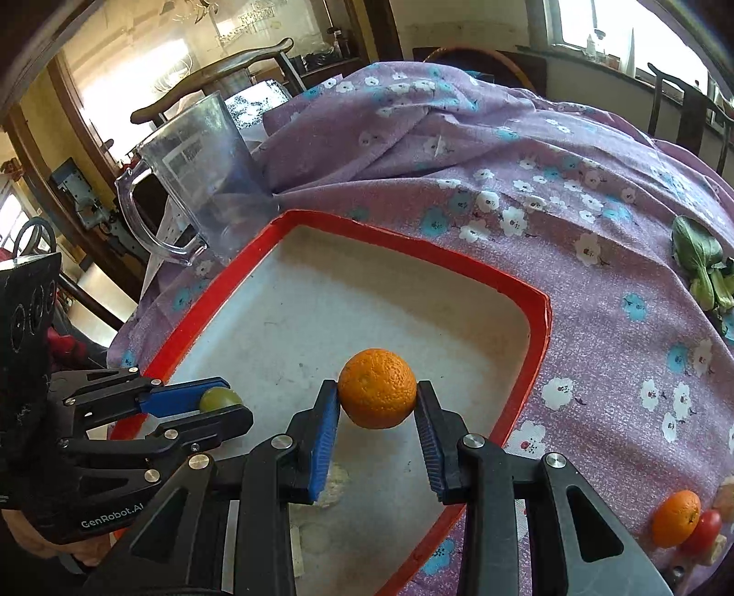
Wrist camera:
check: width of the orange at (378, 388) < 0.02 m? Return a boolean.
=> False
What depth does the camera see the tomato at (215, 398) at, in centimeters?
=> That's 14 cm.
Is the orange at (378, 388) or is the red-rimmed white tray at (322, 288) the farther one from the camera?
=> My answer is the red-rimmed white tray.
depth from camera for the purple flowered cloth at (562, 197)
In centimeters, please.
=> Approximately 20 cm.
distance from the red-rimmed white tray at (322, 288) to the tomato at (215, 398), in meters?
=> The distance is about 0.10 m.
